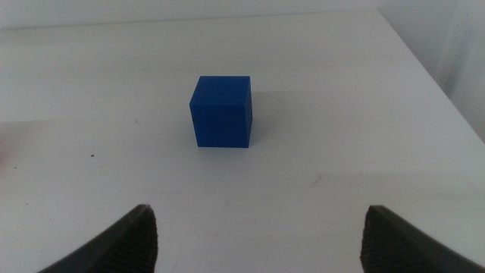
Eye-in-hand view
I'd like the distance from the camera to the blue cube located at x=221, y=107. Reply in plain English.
30.6cm, roughly.

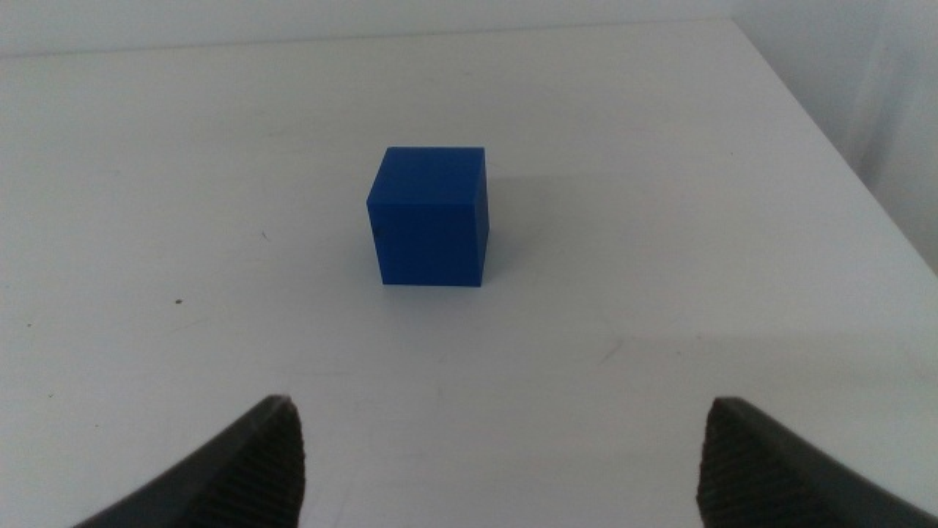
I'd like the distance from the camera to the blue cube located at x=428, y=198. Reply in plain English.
30.7cm, roughly.

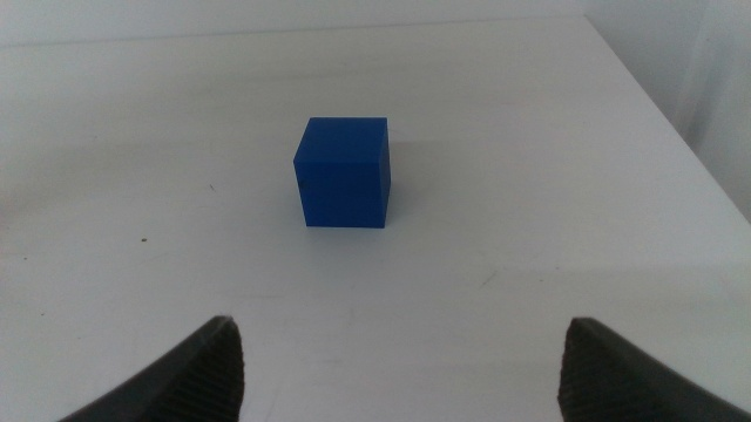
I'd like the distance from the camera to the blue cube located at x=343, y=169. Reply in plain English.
30.9cm, roughly.

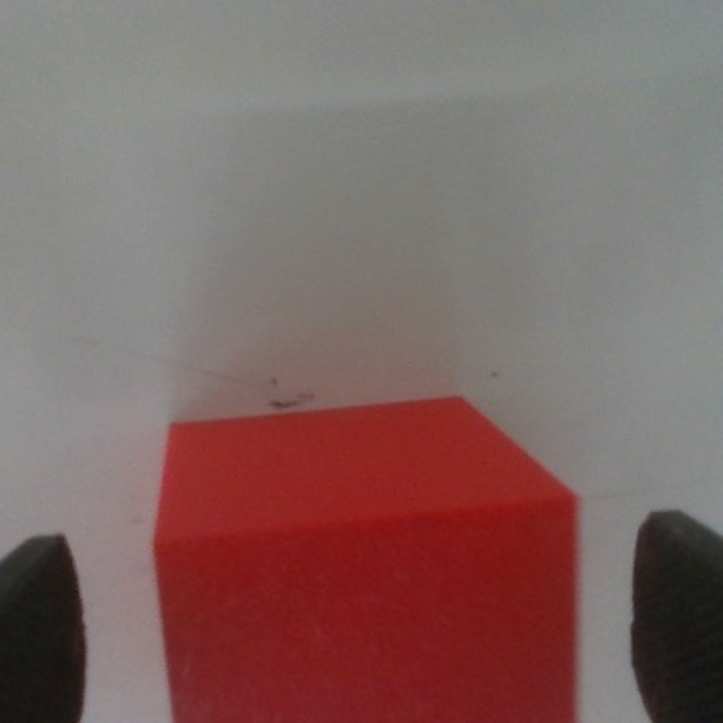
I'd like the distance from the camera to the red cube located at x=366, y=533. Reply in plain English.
10.3cm, roughly.

